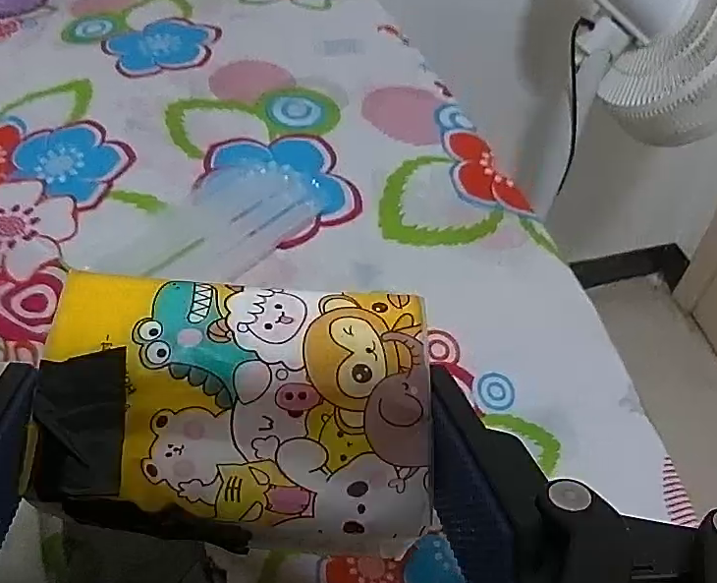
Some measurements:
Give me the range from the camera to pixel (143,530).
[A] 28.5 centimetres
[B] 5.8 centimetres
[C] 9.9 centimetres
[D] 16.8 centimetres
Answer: C
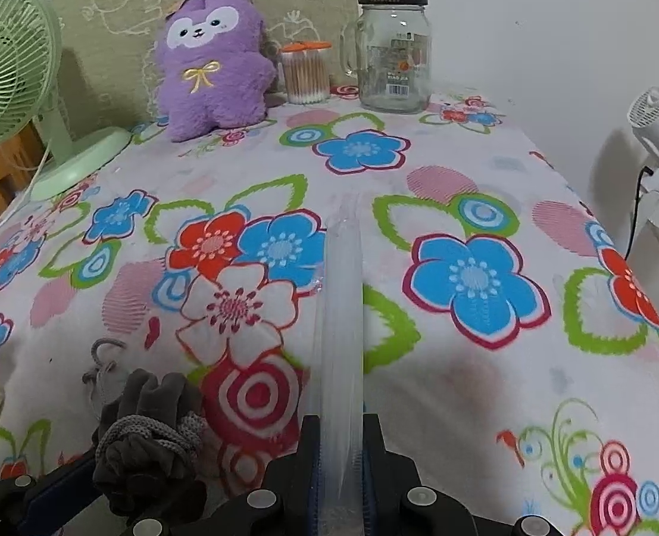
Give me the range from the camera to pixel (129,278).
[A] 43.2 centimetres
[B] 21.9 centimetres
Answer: B
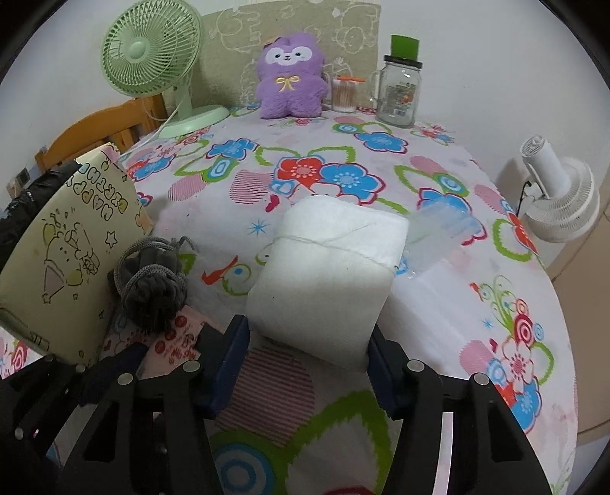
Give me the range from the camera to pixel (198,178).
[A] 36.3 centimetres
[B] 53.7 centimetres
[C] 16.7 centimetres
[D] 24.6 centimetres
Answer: D
